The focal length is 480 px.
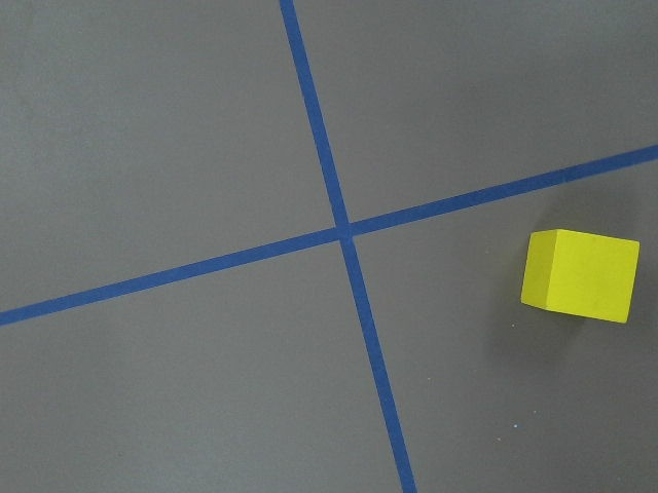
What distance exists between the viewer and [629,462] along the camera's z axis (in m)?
0.337

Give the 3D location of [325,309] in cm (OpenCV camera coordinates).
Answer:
(-0.3, 4.5, 35.1)

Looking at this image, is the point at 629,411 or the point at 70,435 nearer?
the point at 629,411

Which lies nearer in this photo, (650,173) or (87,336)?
(650,173)

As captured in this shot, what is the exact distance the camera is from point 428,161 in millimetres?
345

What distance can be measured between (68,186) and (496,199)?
1.049 ft

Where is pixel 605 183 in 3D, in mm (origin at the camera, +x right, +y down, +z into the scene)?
(195, -46, 336)

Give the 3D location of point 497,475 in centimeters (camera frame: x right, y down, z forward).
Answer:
(12.1, 16.4, 34.4)

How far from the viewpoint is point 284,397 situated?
0.354m

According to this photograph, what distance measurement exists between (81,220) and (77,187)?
25 millimetres

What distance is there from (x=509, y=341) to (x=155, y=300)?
0.262 meters

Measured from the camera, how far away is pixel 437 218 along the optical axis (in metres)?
0.345

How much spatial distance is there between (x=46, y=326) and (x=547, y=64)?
420 mm

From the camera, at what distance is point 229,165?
0.355 meters

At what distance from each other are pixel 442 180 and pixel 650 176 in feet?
0.473

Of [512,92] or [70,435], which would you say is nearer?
[512,92]

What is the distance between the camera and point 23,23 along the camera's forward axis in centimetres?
36.6

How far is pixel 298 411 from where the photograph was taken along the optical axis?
353mm

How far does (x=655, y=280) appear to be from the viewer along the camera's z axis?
33.5cm

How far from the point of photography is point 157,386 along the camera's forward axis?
1.184ft

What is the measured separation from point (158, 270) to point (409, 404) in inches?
8.30
